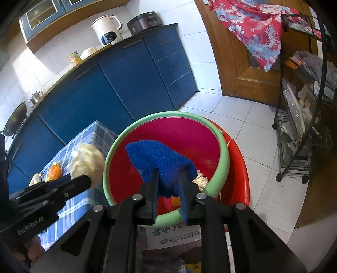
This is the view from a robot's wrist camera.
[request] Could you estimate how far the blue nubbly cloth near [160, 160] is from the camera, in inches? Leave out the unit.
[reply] 4.7
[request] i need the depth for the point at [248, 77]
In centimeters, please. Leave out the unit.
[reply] 79.8
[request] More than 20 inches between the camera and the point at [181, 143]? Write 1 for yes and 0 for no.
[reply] 0
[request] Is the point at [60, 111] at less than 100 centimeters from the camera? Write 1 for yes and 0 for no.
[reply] 1
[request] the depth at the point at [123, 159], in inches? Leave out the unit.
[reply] 11.7
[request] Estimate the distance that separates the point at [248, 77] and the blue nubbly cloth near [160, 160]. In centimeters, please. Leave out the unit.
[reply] 106.9
